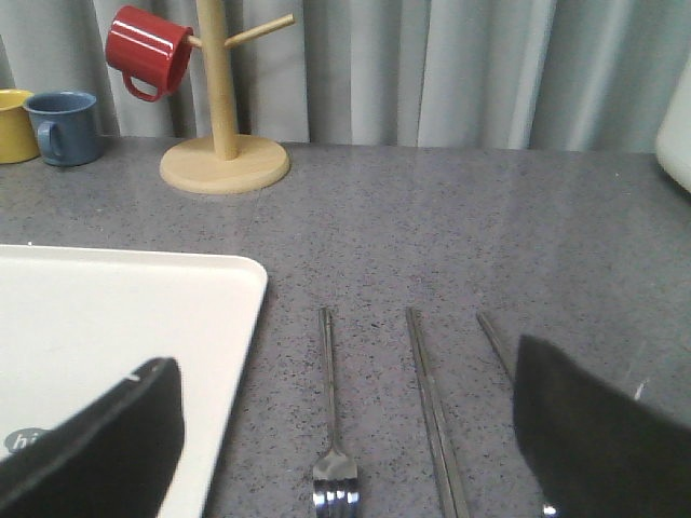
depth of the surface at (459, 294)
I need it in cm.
Estimated at 43.8 cm.
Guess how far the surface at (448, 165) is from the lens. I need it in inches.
25.5 in, roughly.
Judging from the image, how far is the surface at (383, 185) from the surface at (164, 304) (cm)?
I get 28.7 cm.
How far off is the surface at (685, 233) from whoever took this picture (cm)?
Approximately 52.6 cm.
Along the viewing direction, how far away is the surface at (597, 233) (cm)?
That's 52.3 cm.
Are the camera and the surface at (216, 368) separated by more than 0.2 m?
Yes
